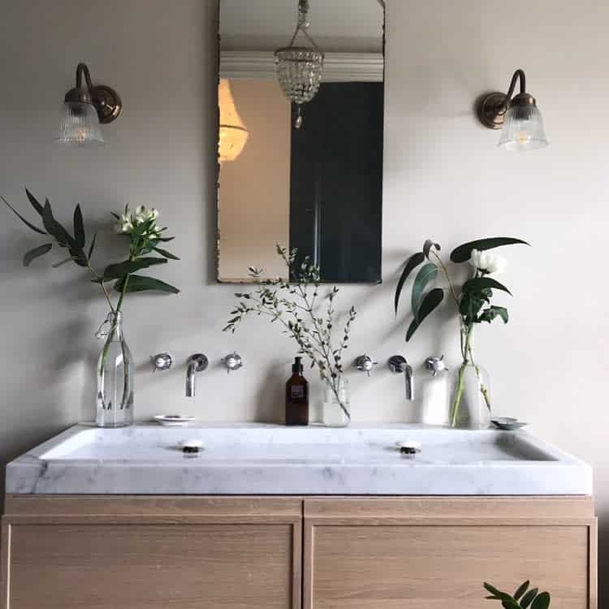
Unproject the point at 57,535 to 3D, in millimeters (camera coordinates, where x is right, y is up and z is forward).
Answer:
(-501, -468, 1532)

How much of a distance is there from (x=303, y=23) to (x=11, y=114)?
0.83 metres

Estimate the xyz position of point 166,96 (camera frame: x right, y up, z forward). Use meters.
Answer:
(-0.38, 0.57, 2.06)

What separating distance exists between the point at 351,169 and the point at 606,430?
1.00 meters

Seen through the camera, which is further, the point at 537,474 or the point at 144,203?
the point at 144,203

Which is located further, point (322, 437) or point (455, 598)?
point (322, 437)

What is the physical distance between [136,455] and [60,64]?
1.08 m

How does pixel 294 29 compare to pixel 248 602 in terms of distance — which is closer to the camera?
pixel 248 602

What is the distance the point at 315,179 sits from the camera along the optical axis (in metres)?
2.04

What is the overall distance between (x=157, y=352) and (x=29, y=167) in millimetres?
608

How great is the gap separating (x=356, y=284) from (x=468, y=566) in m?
0.81

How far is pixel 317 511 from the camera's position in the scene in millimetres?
1560

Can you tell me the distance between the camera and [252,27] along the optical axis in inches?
80.7

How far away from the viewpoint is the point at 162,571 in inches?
60.5

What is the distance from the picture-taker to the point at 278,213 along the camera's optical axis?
204 centimetres

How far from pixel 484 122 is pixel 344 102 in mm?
386

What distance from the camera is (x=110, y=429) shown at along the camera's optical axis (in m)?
1.93

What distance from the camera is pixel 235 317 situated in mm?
2062

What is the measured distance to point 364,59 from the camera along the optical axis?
205cm

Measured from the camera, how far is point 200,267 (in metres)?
2.07

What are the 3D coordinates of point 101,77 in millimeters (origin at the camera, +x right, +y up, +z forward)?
(-551, 618, 2059)
